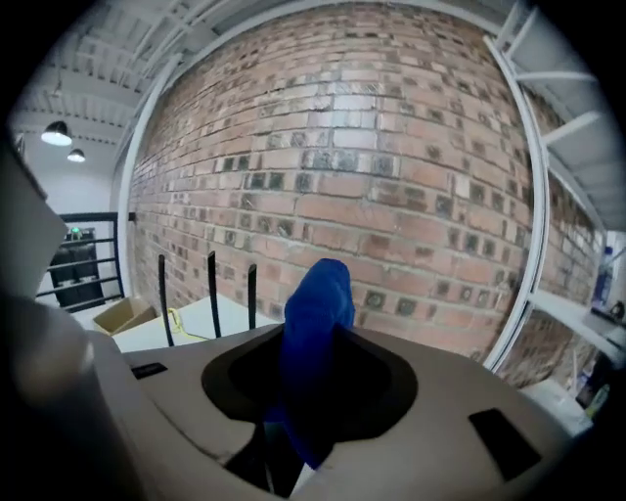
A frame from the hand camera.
Question: How far is the surface at column 195, row 155 to the surface at column 261, row 339? Answer in a sentence.
Answer: The distance is about 828 mm.

Question: Between the surface at column 259, row 181 and the surface at column 210, row 194, how far is it? Tell me briefly.
Answer: Around 239 mm.

Question: What's the depth to the surface at column 293, row 242? Tell me briefly.
Answer: Approximately 392 mm.

Question: How far does the camera sit from the surface at column 259, row 181? Answer in a sentence.
Answer: I'd estimate 407 mm.

Question: What's the camera's distance to the surface at column 290, row 185? Answer in a sentence.
Answer: It's about 379 mm away.

